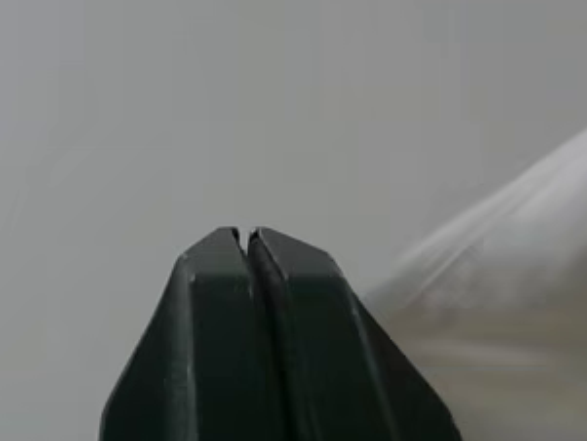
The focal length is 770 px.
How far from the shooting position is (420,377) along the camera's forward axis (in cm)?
6.9

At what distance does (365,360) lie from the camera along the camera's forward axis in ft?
0.226

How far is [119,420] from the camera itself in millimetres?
66

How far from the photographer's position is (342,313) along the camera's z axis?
73 mm

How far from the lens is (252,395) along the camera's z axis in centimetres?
6.6

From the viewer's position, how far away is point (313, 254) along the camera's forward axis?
0.083m

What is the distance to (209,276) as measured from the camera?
0.259ft
